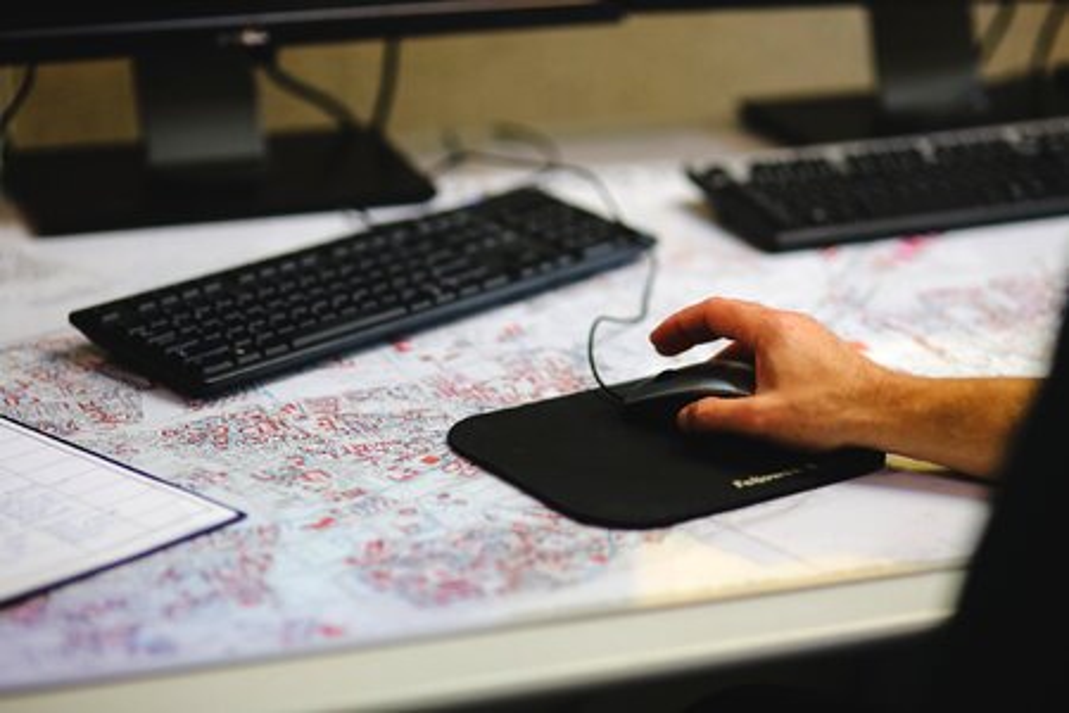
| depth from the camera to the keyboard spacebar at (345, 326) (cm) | 155.8 |
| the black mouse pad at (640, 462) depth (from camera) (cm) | 140.4 |
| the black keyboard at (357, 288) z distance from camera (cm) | 161.2 |
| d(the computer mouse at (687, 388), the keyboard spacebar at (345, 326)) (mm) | 259 |
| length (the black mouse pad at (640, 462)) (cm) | 26.4 |
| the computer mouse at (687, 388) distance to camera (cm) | 143.7 |
